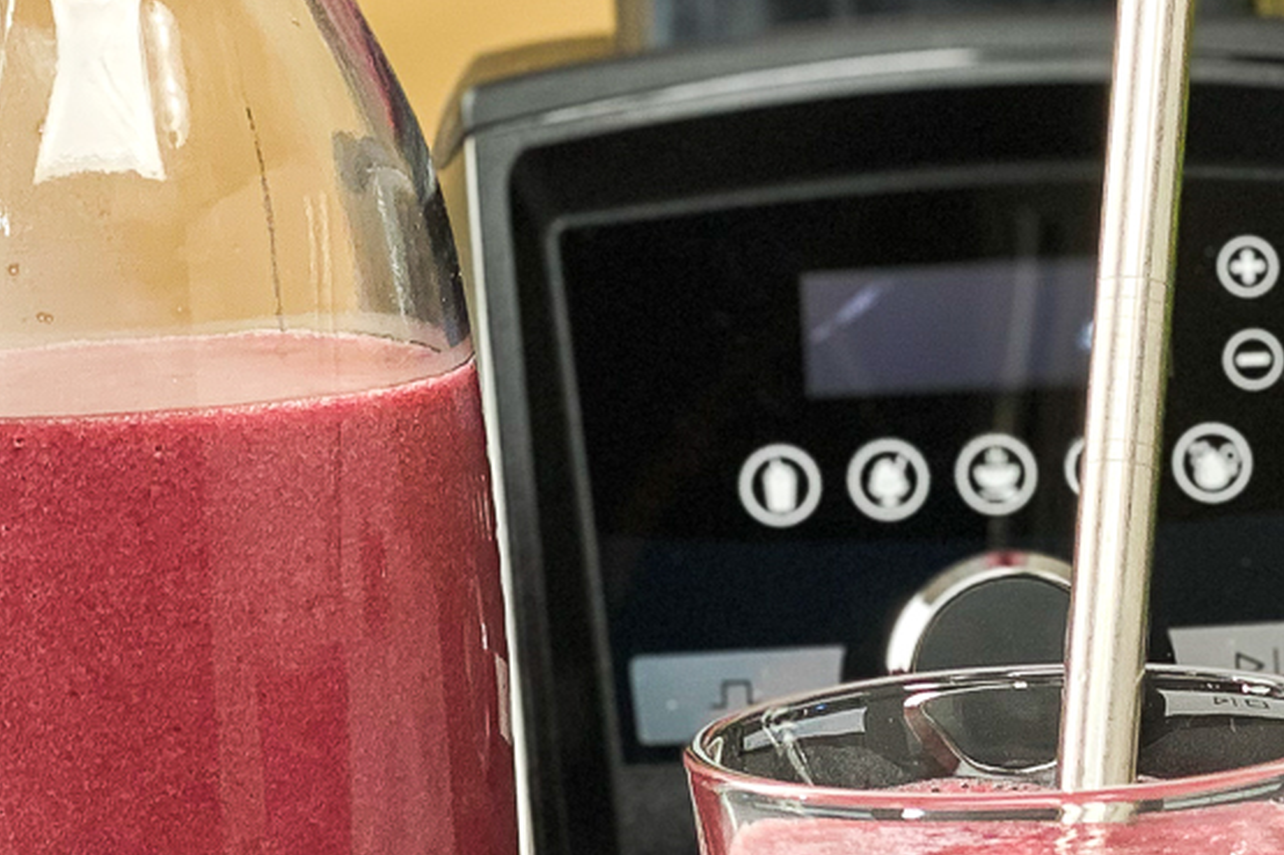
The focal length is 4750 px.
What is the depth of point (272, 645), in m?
0.653
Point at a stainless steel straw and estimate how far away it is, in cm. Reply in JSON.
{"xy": [1125, 353], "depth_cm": 60.5}
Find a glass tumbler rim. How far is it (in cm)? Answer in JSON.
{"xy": [1025, 793], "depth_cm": 57.8}
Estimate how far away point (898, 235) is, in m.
0.781
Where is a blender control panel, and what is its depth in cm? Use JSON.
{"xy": [932, 402], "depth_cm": 78.2}
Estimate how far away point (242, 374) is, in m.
0.655
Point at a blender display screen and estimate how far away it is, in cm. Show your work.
Pixel: (949, 327)
Edges: (805, 339), (1090, 316)
Size in the image = √((1090 - 805)² + (339 - 316)²) = 286 px
Physical size ≈ 4.7 cm
Depth = focal length · physical size / size in the image = 4750 · 4.7 / 286 = 78.1 cm
